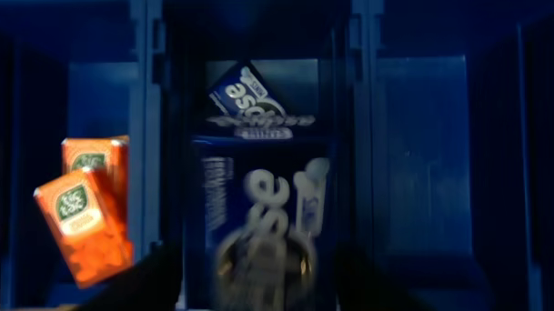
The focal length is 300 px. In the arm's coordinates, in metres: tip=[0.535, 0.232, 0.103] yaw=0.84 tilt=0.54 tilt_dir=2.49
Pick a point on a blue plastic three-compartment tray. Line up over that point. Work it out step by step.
Blue plastic three-compartment tray: pixel (97, 62)
Going straight down, the gripper lands at: (269, 201)
Offset right in the picture ≈ -0.123 m
Offset up in the picture ≈ 0.095 m
Picture right, in the arm's axes = (cos(yaw), sin(yaw)) = (cos(0.84), sin(0.84)) = (0.667, 0.745)
Picture up, in the arm's axes = (-sin(yaw), cos(yaw)) = (-0.745, 0.667)
Move = offset right × picture right + offset up × picture up = -0.123 × (0.667, 0.745) + 0.095 × (-0.745, 0.667) = (-0.153, -0.028) m
Target = tip + move = (0.535, 0.232) + (-0.153, -0.028) = (0.382, 0.204) m
Distance to move = √((-0.153)² + (-0.028)²) = 0.156 m
Lined up before the move (within 0.02 m)? 0.156 ≥ 0.02, so no
